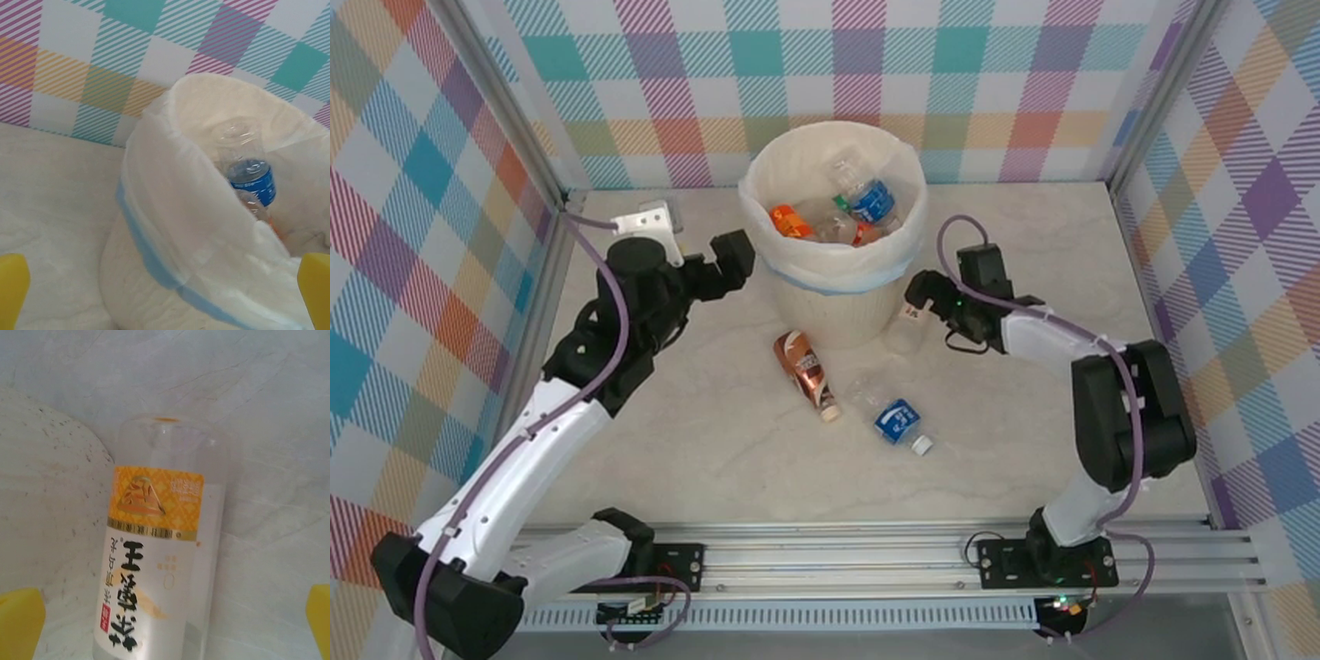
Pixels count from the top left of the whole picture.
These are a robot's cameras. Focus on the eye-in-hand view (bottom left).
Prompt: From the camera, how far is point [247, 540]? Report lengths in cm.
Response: 14.9 cm.

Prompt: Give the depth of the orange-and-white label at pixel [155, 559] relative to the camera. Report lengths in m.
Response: 0.115 m.

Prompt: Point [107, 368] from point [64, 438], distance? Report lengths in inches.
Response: 3.1 in.

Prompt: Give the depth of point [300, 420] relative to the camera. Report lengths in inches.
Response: 5.5 in.

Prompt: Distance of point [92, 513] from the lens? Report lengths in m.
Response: 0.159 m.

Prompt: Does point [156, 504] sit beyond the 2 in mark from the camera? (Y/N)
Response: Y.

